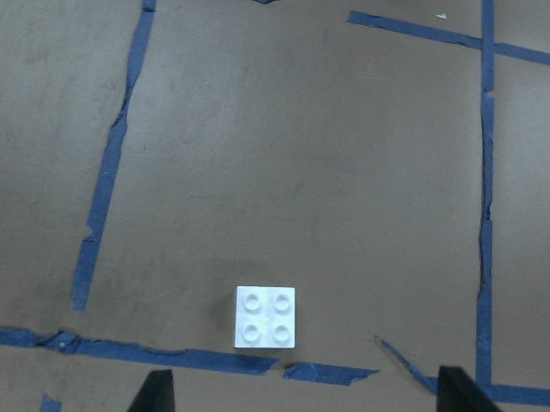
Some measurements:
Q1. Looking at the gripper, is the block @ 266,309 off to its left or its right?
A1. left

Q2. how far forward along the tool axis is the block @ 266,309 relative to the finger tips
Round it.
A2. about 7 centimeters

